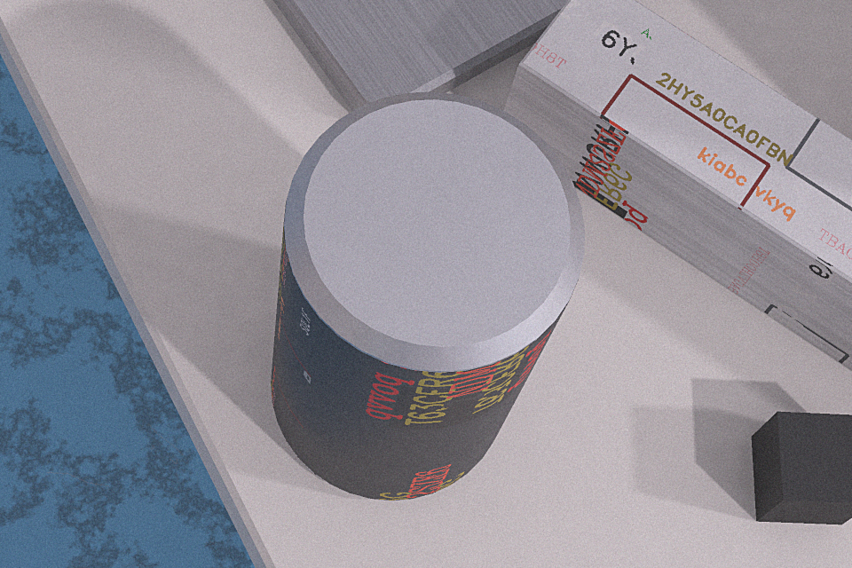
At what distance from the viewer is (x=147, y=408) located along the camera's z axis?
1128mm

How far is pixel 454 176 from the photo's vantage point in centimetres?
37.0

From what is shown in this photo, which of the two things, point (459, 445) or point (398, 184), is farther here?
point (459, 445)

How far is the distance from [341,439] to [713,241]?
5.16 inches

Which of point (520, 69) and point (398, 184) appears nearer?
point (398, 184)

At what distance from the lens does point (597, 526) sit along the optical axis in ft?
1.54

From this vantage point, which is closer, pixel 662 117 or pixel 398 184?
pixel 398 184

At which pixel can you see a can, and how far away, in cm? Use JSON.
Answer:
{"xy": [417, 289], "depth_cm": 35.9}

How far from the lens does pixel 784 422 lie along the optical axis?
46.2 centimetres

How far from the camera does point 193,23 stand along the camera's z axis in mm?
514

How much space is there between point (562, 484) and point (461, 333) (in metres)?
0.13

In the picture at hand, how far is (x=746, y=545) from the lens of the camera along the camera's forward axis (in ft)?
1.55

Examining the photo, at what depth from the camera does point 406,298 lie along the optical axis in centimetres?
35.8

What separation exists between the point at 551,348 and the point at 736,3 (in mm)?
134

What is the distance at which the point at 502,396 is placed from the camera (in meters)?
0.40

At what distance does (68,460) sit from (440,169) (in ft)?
2.59

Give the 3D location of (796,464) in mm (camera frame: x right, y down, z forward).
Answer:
(100, 49, 458)

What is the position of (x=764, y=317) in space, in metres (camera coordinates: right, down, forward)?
(0.100, 0.010, 0.499)
